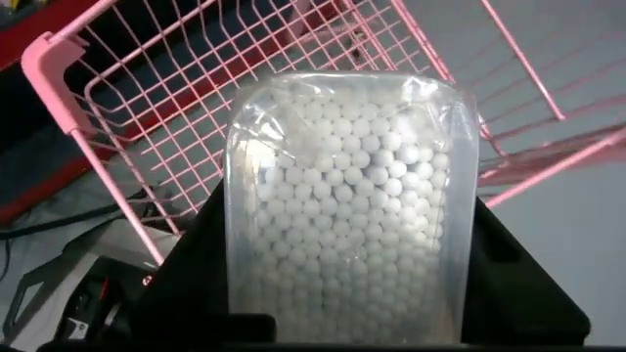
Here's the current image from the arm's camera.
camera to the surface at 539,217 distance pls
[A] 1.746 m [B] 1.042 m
B
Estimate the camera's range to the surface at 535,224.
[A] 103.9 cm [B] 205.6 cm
A
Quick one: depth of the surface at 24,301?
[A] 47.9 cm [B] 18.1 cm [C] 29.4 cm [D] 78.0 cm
D
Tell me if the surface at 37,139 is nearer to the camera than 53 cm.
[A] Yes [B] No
B
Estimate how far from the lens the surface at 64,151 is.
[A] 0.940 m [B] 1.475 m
A
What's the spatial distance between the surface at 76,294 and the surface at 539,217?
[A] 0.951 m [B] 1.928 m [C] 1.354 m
C
